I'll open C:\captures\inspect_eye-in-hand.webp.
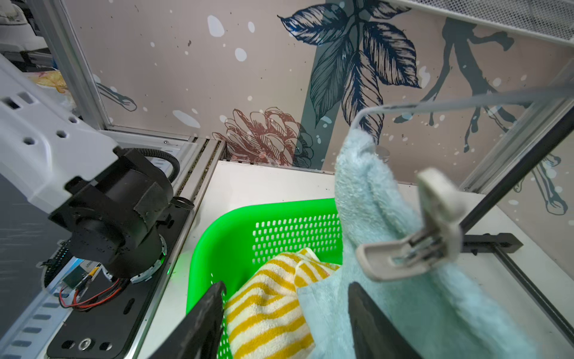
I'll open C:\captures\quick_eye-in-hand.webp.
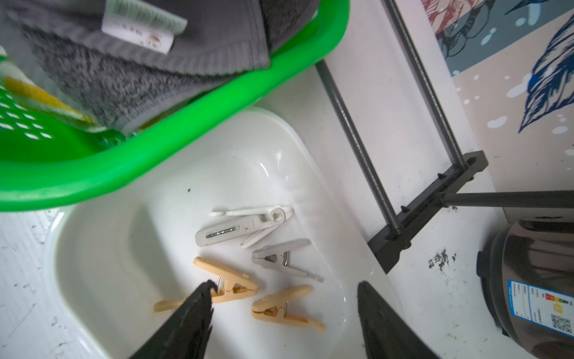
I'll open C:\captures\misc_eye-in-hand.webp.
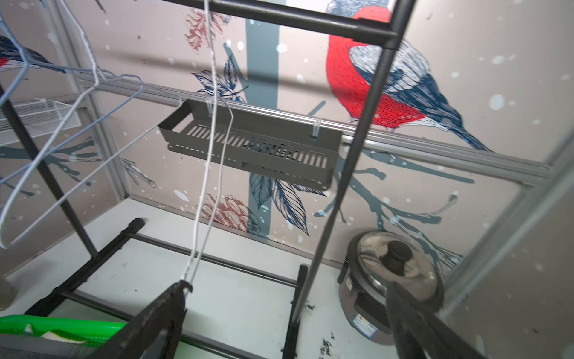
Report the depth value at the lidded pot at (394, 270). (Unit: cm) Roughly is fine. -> 44 cm
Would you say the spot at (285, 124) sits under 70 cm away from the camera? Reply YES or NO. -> YES
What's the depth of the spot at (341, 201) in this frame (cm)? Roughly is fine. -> 29 cm
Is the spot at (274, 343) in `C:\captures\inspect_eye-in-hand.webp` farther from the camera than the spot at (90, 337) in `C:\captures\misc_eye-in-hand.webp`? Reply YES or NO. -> NO
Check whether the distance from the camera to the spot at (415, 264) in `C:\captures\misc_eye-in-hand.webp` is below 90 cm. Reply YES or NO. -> YES
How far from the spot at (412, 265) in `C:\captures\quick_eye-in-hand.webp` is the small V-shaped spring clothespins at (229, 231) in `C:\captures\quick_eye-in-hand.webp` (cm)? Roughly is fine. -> 25 cm
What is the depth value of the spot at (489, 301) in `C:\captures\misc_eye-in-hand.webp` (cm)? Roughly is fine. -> 47 cm
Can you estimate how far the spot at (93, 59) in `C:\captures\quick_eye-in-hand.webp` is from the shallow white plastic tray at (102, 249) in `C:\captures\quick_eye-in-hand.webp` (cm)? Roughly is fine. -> 11 cm
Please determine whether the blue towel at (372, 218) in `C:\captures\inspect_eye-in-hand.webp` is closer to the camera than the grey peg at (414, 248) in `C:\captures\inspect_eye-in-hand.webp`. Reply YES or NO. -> NO
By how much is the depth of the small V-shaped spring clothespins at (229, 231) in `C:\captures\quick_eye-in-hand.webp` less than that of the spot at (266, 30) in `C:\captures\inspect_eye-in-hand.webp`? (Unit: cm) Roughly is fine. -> 21 cm
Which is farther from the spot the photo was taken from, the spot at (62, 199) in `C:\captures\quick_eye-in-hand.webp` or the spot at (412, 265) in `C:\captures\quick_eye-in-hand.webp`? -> the spot at (412, 265) in `C:\captures\quick_eye-in-hand.webp`
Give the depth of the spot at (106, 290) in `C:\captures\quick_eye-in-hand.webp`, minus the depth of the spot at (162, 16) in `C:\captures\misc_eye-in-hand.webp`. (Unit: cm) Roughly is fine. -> -38 cm
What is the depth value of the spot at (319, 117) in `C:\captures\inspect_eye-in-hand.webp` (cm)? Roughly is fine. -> 49 cm
